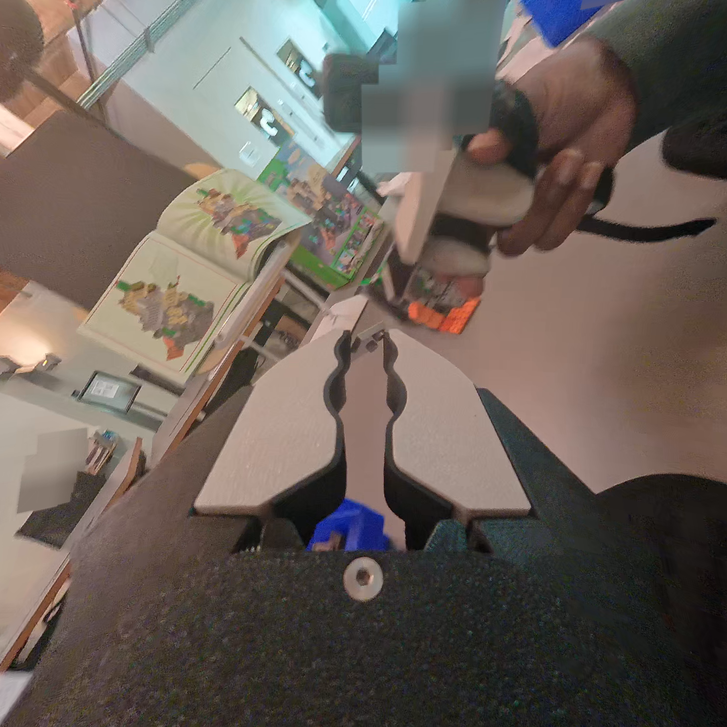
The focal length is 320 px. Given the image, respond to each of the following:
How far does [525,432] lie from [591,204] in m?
0.177

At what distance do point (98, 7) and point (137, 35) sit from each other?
340mm

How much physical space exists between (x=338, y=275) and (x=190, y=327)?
1.082ft

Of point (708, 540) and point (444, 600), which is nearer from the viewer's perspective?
point (444, 600)

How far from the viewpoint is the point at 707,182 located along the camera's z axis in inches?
9.05

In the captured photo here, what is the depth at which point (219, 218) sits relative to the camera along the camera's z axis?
515 millimetres

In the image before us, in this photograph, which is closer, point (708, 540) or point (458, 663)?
point (458, 663)

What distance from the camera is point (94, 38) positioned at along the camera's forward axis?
3.423 meters

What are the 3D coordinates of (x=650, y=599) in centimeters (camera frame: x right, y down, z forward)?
(12.4, 10.1, 14.0)

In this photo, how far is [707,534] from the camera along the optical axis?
0.447ft

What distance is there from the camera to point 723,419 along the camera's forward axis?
6.43 inches

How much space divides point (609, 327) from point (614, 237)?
8.7 centimetres

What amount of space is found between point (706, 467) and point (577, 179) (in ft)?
0.536

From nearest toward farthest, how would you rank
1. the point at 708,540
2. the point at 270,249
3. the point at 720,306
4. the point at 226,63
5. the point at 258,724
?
the point at 258,724, the point at 708,540, the point at 720,306, the point at 270,249, the point at 226,63

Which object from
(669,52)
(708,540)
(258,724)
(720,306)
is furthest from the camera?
(720,306)

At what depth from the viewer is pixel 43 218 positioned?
0.509 m

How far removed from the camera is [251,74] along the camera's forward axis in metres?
4.516

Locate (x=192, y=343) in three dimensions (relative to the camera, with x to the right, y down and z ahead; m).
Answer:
(-0.264, -0.032, 0.503)

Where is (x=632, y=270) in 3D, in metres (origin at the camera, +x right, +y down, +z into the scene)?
(0.204, -0.071, 0.240)

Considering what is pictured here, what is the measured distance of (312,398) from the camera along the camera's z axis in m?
0.090

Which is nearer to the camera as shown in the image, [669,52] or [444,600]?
[444,600]

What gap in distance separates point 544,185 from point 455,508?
0.187 m

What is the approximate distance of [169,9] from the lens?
3686mm
